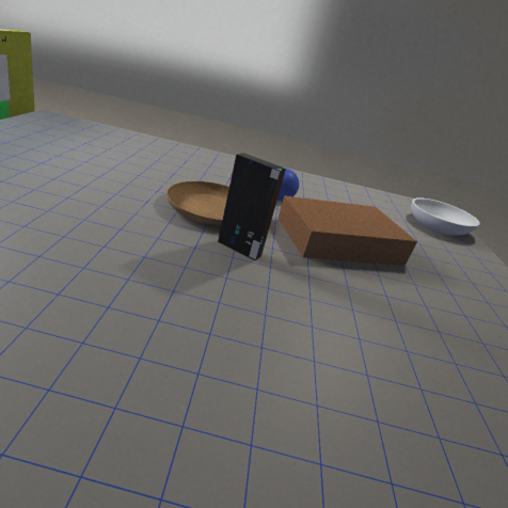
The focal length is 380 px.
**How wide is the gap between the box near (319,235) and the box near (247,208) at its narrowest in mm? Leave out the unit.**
61

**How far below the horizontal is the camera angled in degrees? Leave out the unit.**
29

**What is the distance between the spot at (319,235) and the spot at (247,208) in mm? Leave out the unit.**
109

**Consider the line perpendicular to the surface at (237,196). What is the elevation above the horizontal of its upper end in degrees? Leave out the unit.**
0

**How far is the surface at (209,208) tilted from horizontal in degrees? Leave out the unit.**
0

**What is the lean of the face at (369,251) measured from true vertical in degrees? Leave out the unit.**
0

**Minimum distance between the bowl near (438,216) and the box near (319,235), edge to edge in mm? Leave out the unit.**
122

